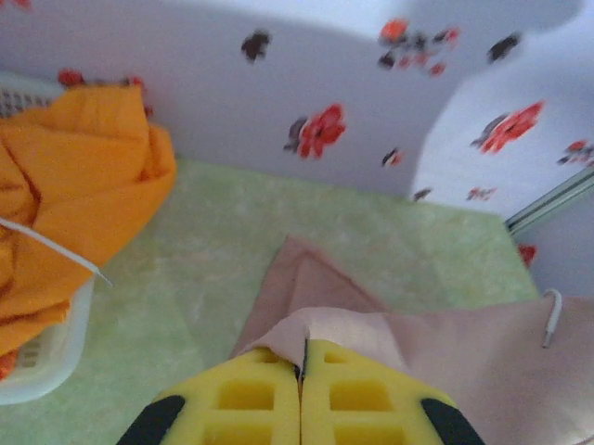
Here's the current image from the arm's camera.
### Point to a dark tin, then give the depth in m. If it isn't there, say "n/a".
n/a

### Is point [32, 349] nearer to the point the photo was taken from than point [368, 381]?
no

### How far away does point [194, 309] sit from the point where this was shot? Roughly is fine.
0.46 meters

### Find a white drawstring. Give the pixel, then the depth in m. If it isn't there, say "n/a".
[56, 245], 0.32 meters

